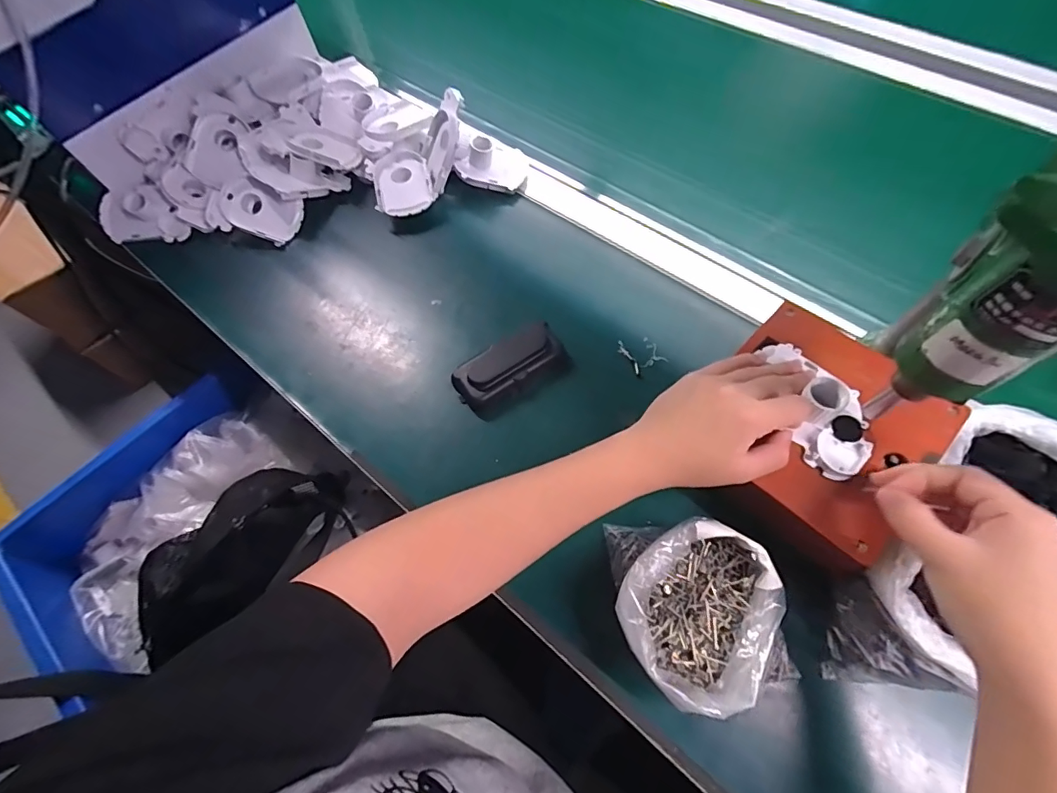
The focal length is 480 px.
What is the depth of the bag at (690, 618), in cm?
33.8
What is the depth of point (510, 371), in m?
0.446
